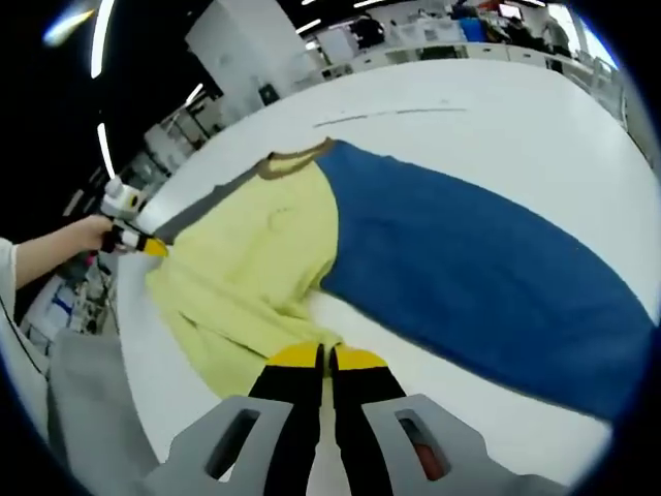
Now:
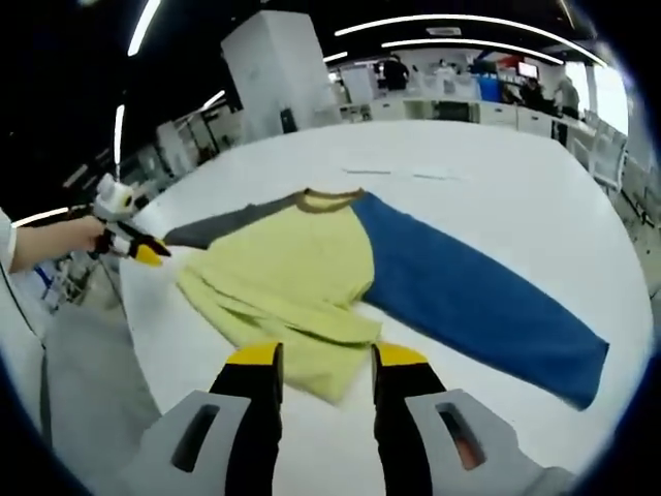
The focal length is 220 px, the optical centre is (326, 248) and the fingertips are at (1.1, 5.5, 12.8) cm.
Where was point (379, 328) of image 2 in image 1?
[334, 330]
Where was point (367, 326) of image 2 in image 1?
[309, 331]
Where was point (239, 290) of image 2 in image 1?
[193, 292]
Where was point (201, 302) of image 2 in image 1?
[167, 311]
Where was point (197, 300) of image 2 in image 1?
[164, 309]
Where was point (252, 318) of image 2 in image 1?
[201, 327]
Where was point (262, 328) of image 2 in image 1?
[208, 339]
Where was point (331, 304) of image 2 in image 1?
[268, 305]
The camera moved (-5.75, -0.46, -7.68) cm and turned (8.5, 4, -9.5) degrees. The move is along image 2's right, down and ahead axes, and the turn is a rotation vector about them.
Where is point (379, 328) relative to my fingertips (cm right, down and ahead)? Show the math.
In image 1: (334, 330)
Lens distortion: small
With the camera's turn undone = (334, 330) rotated by (-8.5, -4, 9.5) degrees = (301, 369)
Disparity in x = 301 − 379 = -78 px
Pixels from centre = 301 − 326 = -25 px
Depth = (focal length × move right − pixels from centre × move ahead) ÷ disparity = (220 × (-5.75) − (-25) × (-7.68)) ÷ (-78) = (-1265 − 192) ÷ (-78) = -1457 ÷ (-78) = 18.7 cm
Right of the camera ≈ 4.7 cm
Down from the camera ≈ 7.2 cm
Offset = (right, down, depth) − fingertips = (4.7, 7.2, 18.7) − (1.1, 5.5, 12.8) = (3.6, 1.7, 5.9) cm
Between the fingers? no
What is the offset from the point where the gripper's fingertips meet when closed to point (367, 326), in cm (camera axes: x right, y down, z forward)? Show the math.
In image 1: (309, 331)
Lens distortion: small
With the camera's turn undone = (309, 331) rotated by (-8.5, -4, 9.5) degrees = (274, 366)
Disparity in x = 274 − 367 = -93 px
Pixels from centre = 274 − 326 = -52 px
Depth = (focal length × move right − pixels from centre × move ahead) ÷ disparity = (220 × (-5.75) − (-52) × (-7.68)) ÷ (-93) = (-1265 − 399.36) ÷ (-93) = -1664.36 ÷ (-93) = 17.9 cm
Right of the camera ≈ 3.5 cm
Down from the camera ≈ 6.6 cm
Offset = (right, down, depth) − fingertips = (3.5, 6.6, 17.9) − (1.1, 5.5, 12.8) = (2.4, 1.1, 5.1) cm
Between the fingers? no
